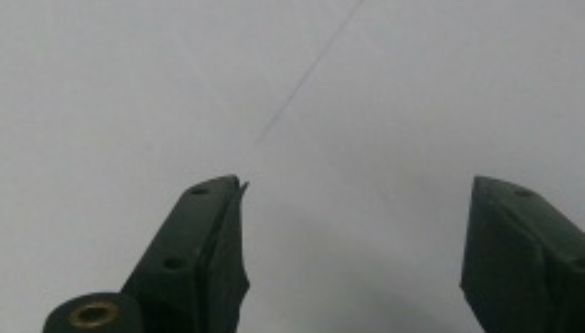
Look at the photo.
(1) closer to camera: point (230, 190) or point (417, 1)? Return JSON.
Solution: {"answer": "point (230, 190)"}
(2) Estimate how far from the lens point (61, 316) is. [mm] Return JSON.
Solution: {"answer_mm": 68}
(3) Measure how far point (230, 190) and point (144, 311) are from each other. [mm] Return JSON.
Solution: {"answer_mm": 32}
(4) Estimate the distance that separates point (417, 1) and point (480, 329). [mm] Return JSON.
Solution: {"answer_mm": 108}
(5) Say the depth of point (480, 329). [mm] Return JSON.
Solution: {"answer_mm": 121}
